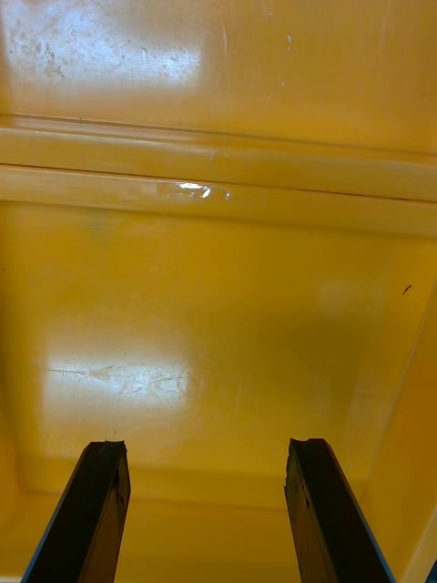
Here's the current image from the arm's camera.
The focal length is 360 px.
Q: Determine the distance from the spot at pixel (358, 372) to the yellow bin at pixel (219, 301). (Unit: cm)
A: I get 11.7 cm.
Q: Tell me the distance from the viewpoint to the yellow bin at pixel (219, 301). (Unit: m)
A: Roughly 0.243 m.
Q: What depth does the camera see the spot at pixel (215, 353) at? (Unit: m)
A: Approximately 0.259 m.
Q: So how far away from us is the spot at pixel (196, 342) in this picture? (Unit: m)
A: Approximately 0.256 m.
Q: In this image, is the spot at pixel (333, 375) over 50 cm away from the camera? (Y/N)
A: N.
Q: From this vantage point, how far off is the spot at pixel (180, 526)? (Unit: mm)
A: Its depth is about 308 mm.
